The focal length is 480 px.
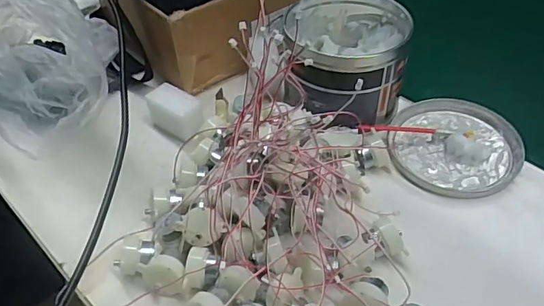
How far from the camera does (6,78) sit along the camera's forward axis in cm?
49.2

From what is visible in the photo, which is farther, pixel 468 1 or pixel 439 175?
pixel 468 1

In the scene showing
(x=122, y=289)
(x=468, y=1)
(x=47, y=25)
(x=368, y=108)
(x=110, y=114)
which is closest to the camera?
(x=122, y=289)

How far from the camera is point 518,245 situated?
15.60 inches

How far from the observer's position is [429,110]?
0.520 m

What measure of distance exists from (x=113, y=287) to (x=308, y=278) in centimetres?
16.0

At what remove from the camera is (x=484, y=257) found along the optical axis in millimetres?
401

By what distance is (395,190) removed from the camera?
45.2cm

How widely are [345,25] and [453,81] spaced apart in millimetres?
292

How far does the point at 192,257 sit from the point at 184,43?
0.772ft

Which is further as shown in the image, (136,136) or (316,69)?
(136,136)

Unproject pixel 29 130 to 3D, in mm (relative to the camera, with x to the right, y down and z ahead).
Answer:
(-243, -23, 484)

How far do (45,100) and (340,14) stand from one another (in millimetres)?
326

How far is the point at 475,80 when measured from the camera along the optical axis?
703 millimetres

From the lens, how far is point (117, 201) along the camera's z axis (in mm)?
457

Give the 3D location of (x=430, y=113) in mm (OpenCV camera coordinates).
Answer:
(175, -44, 520)

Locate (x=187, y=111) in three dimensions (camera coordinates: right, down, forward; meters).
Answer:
(-0.084, -0.041, 0.478)

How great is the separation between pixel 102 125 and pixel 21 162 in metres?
0.089

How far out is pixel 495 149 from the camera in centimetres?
47.7

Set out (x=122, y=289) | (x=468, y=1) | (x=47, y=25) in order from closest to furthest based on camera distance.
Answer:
(x=122, y=289)
(x=47, y=25)
(x=468, y=1)

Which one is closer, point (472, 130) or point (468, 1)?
point (472, 130)

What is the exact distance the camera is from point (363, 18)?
53.3 cm

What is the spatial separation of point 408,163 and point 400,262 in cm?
12.0
